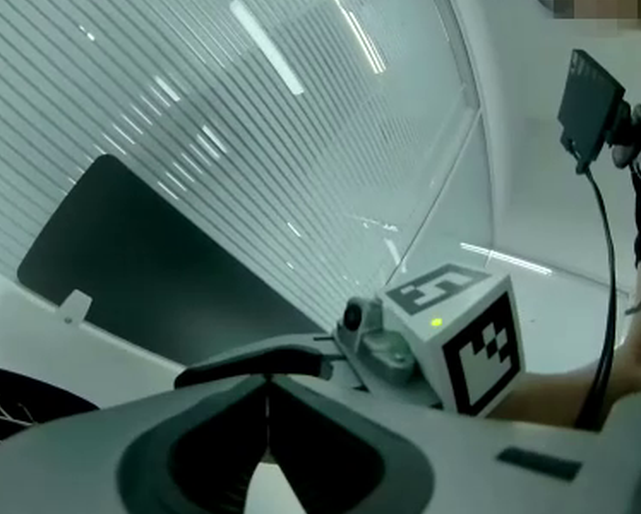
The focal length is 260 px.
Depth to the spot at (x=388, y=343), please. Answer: I'd say 138 mm.
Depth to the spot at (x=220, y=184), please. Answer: I'd say 435 mm.
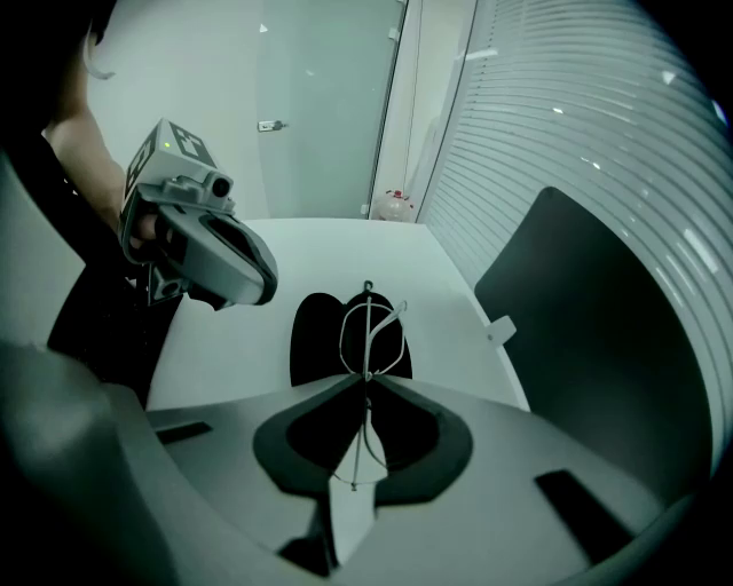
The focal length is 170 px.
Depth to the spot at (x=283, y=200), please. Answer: I'd say 1191 mm.
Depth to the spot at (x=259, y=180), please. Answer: I'd say 1037 mm.
